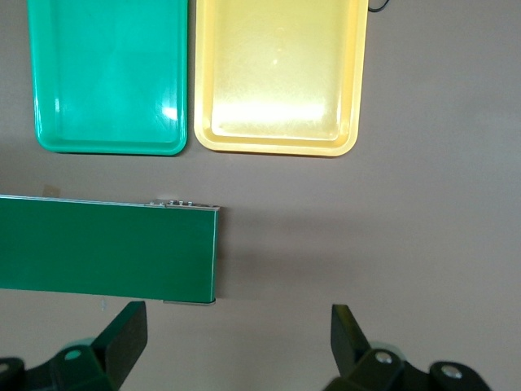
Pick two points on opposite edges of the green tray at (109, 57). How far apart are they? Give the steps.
True size ~ 25.1 cm
Edge pixels: (32, 77), (186, 77)
Size in the image = 186 - 32 = 154 px
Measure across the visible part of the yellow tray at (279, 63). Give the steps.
True size ~ 26.5 cm
Edge pixels: (195, 74), (361, 78)
Size in the image = sqrt((361 - 195)**2 + (78 - 74)**2) = 166 px
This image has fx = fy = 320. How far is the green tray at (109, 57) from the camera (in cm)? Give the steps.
Distance from the camera = focal length * true size / size in the image = 320 * 25.1 / 154 = 52.2 cm
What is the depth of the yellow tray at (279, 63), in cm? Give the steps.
Distance from the camera = focal length * true size / size in the image = 320 * 26.5 / 166 = 51.1 cm
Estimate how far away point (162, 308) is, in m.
0.576
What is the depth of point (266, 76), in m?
0.522
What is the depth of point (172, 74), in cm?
52.3
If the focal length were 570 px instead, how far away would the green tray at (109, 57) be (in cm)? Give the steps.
Distance from the camera = focal length * true size / size in the image = 570 * 25.1 / 154 = 92.9 cm
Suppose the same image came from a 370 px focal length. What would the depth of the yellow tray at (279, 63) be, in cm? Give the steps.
Distance from the camera = focal length * true size / size in the image = 370 * 26.5 / 166 = 59.1 cm
